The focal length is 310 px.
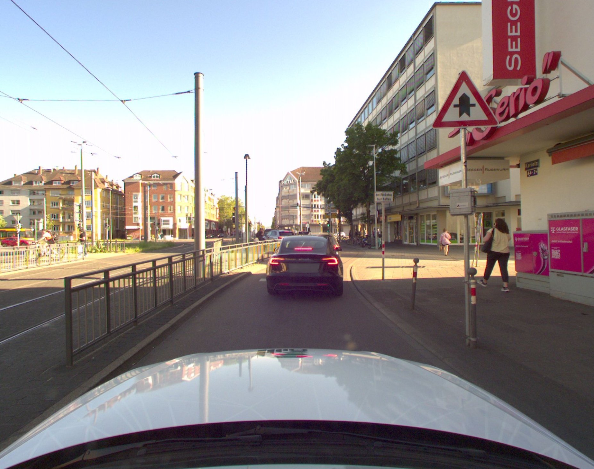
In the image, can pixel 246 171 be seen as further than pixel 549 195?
Yes

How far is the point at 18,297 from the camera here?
6766 mm

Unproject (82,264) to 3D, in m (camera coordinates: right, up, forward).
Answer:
(-10.31, -1.41, 14.27)

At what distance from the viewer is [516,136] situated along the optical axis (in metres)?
6.77

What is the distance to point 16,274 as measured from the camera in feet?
35.1

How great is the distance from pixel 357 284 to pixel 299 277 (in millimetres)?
2627

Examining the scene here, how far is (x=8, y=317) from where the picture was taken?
203 inches

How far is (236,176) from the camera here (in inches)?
1021

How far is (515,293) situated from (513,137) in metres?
3.33

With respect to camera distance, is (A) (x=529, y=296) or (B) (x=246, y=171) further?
(B) (x=246, y=171)

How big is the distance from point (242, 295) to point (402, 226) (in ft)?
95.0

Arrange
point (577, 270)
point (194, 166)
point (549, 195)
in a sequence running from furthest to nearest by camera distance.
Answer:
1. point (194, 166)
2. point (549, 195)
3. point (577, 270)

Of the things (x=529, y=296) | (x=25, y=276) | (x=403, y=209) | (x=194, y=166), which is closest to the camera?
(x=529, y=296)

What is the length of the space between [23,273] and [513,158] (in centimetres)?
1672

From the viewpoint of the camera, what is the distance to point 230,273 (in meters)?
10.3

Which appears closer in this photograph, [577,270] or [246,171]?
[577,270]

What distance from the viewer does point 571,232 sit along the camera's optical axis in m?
6.45

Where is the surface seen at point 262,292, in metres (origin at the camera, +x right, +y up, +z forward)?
(-0.91, -1.45, 7.87)

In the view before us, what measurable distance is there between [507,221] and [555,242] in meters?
1.15

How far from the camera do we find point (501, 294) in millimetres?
7050

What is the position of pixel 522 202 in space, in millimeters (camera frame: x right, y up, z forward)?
(5646, 808, 8244)

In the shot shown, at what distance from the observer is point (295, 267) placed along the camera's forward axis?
699cm

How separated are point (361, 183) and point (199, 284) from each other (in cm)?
2282
